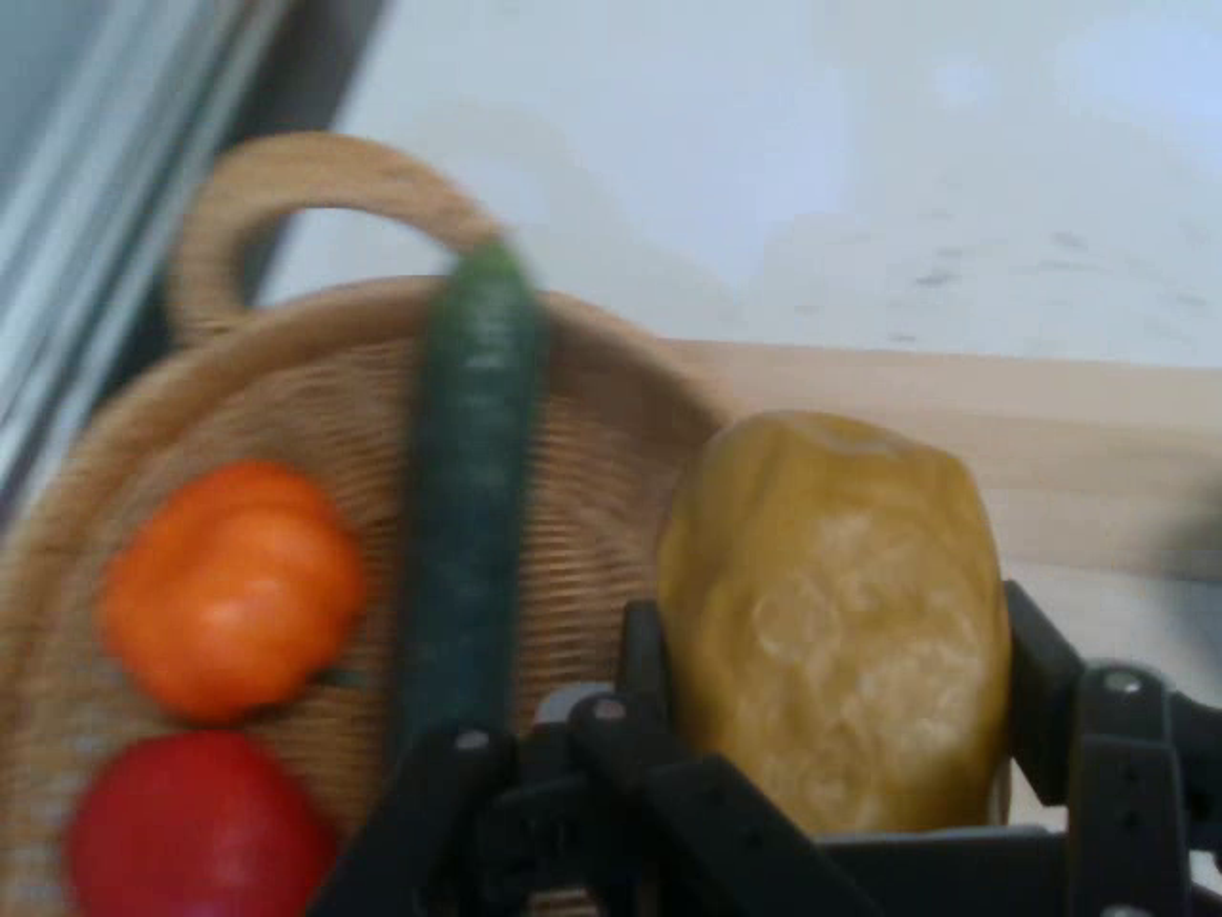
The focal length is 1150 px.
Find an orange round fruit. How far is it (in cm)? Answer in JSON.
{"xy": [233, 583], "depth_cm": 33.3}
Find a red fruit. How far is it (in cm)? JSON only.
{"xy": [191, 831], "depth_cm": 31.4}
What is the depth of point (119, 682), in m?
0.377
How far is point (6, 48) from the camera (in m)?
0.546
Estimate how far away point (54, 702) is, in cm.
36.7
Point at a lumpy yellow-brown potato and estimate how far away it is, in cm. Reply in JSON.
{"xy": [835, 612], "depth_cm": 15.3}
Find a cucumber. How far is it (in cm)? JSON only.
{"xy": [466, 518], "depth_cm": 31.0}
